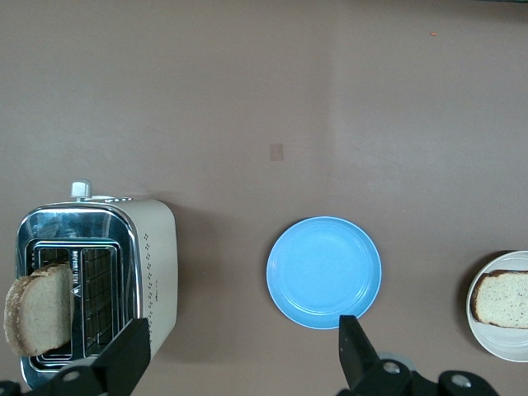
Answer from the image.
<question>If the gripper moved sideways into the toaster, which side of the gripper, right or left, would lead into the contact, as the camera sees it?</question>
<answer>Left</answer>
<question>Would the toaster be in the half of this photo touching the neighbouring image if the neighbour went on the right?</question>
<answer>No</answer>
